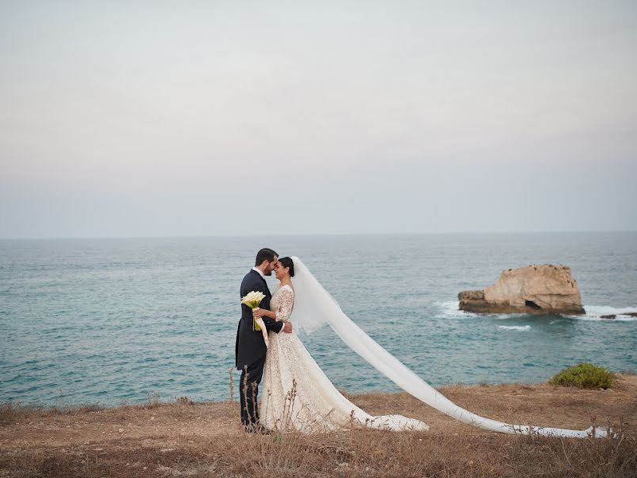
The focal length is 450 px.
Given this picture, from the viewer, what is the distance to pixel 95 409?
37.0ft

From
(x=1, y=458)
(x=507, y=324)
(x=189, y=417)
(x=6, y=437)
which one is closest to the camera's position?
(x=1, y=458)

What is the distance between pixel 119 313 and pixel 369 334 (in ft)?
94.1

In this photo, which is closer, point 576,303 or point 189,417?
point 189,417

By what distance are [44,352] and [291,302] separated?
32.6 m

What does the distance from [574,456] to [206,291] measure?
62.2 metres

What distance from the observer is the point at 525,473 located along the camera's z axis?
5.67 metres

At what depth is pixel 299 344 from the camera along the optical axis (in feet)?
27.0

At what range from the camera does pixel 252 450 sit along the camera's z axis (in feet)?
19.1

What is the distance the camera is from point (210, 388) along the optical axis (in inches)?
976

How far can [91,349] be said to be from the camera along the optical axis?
34.1 m

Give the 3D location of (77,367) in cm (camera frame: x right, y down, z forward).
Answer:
(-1582, 846, 2907)

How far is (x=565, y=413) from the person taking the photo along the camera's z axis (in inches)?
422

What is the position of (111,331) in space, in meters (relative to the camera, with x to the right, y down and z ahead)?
(-19.16, 8.52, 40.96)

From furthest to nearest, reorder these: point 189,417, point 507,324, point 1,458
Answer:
point 507,324, point 189,417, point 1,458

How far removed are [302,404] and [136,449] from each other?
278cm

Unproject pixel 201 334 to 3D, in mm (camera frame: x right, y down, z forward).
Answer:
(-10203, 8350, 38716)

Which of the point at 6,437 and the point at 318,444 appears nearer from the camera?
the point at 318,444

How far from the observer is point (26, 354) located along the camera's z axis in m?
31.5

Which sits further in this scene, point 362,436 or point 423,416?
point 423,416

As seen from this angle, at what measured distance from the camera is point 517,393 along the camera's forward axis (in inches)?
538

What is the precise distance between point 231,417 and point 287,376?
3.43 metres

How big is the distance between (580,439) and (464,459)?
2595mm
